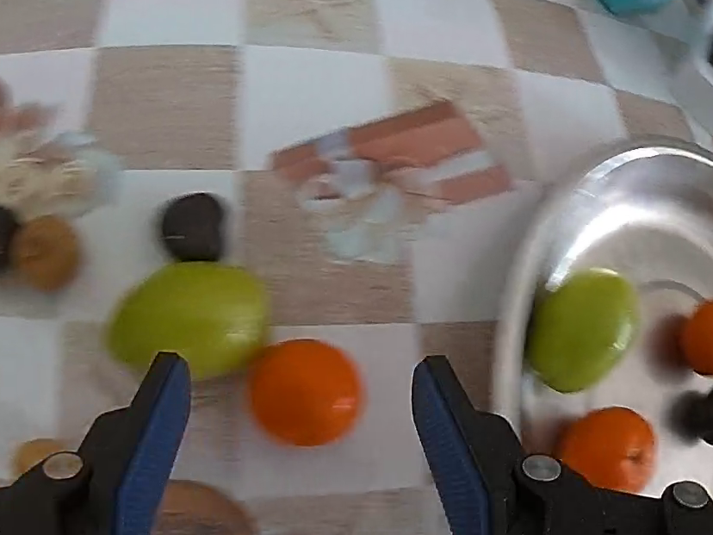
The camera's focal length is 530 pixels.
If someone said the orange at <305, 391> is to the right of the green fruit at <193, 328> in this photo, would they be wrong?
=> no
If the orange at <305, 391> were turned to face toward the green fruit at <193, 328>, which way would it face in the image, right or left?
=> left
